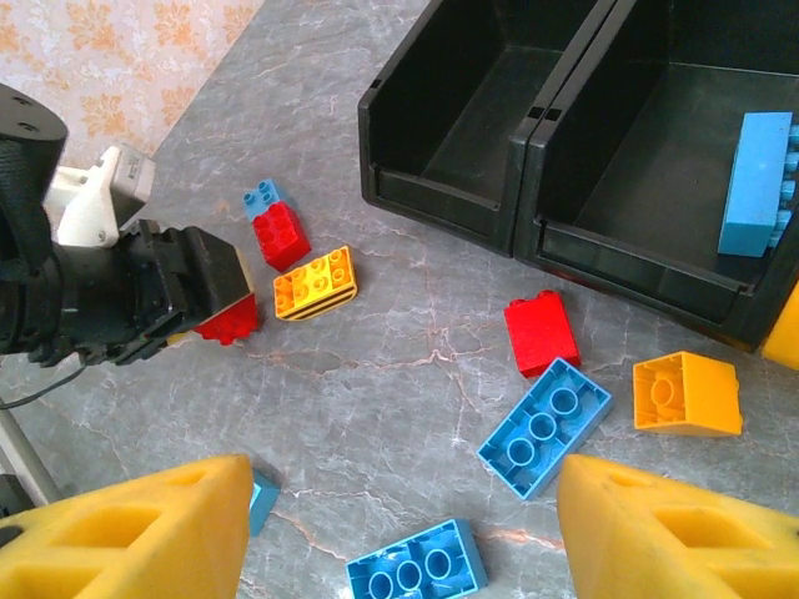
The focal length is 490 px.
which way does the blue lego near (767, 156) need to move to get to the blue brick near (564, 406)? left or right?
=> Left
Down or up: in the picture, where is the blue lego near (767, 156) compared with the orange-yellow brick near (320, 286)?
=> Up
Which direction, right or left, gets the blue brick near (564, 406) over to the orange-yellow brick near (320, 286)?
=> Left
Does the gripper overshoot the orange-yellow brick near (320, 286) with its fingertips when it advances 60 centimeters in its pointing direction?
=> Yes
Does pushing the gripper 7.8 centimeters ahead make its fingertips overshoot the blue lego near (767, 156)?
=> No
